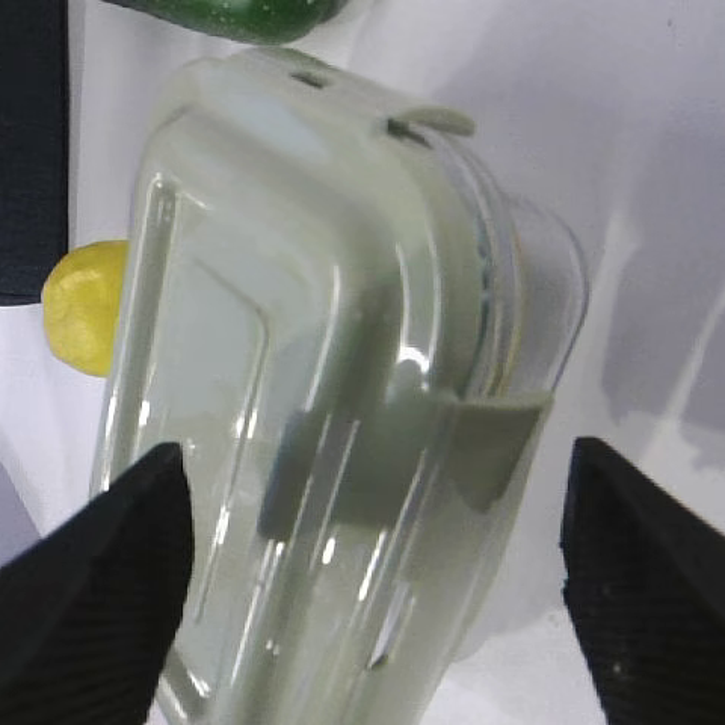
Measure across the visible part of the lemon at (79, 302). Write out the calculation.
Physical span: about 4.1 cm
Opposite edges: (72, 366), (87, 246)
Apparent span = sqrt((87 - 72)^2 + (366 - 246)^2) = 121 px
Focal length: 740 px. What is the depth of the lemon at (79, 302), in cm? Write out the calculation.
Depth = focal length * physical span / apparent span = 740 * 4.1 / 121 = 25.1 cm
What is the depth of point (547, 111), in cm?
15.9
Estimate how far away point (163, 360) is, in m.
0.158
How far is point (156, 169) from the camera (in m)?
0.152
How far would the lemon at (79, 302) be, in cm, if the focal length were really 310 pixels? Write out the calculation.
Depth = focal length * physical span / apparent span = 310 * 4.1 / 121 = 10.5 cm
